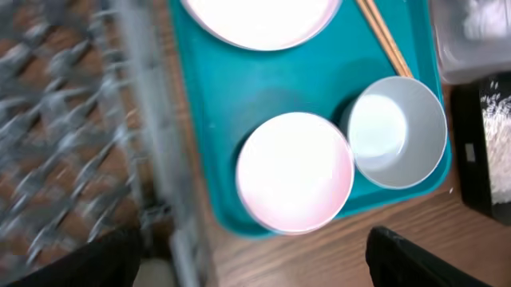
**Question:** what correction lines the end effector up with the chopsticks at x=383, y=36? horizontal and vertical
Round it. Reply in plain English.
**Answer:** Move 6 in to the right and 2 in up.

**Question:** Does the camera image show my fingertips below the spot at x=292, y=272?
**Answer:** No.

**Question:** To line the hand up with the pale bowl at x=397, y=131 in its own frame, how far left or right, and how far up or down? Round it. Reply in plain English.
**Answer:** The alignment correction needed for the pale bowl at x=397, y=131 in the gripper's own frame is 7 in to the right and 2 in down.

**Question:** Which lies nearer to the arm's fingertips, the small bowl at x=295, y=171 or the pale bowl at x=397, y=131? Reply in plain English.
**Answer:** It's the small bowl that's closer.

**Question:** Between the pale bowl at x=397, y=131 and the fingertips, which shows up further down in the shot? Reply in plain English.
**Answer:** In the shot, the fingertips appear further down.

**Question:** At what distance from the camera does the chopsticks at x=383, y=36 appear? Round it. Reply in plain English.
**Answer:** Depth: 13 in.

